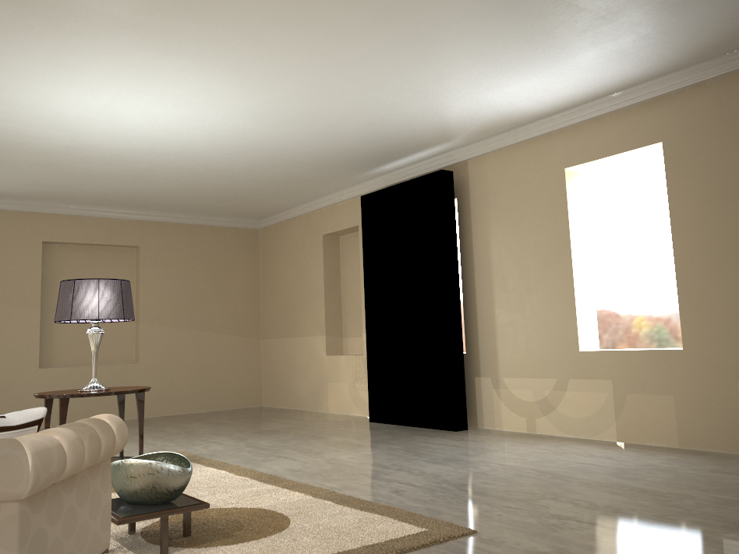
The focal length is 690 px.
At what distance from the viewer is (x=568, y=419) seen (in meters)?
4.98

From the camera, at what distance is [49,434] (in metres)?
1.71

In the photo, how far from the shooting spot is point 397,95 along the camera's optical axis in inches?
180

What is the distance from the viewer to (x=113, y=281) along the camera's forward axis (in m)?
4.32

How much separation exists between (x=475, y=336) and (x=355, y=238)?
2.29 m

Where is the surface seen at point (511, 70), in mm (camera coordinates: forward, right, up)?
(4210, 882, 1280)

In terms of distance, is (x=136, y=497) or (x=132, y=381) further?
(x=132, y=381)

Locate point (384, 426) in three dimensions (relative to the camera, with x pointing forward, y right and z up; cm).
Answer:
(608, 13, -130)

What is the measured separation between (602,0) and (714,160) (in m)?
1.40

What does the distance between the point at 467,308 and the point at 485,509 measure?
2951mm

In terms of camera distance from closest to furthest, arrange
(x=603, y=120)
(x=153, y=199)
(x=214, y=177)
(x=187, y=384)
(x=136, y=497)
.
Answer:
(x=136, y=497), (x=603, y=120), (x=214, y=177), (x=153, y=199), (x=187, y=384)

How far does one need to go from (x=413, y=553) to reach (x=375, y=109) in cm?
322

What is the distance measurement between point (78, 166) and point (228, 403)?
3.56m

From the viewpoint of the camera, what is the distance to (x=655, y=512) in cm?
283

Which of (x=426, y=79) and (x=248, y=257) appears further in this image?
(x=248, y=257)

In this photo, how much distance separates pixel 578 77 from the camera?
4.37 meters

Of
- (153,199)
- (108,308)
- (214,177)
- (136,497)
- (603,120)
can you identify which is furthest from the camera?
(153,199)

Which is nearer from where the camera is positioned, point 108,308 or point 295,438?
point 108,308

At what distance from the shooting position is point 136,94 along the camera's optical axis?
4406 millimetres

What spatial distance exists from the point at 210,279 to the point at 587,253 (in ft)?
16.1

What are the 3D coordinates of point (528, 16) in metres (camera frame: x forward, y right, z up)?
(3.50, 0.82, 1.35)

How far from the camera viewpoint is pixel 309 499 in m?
3.31

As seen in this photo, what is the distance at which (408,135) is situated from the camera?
5.48 m
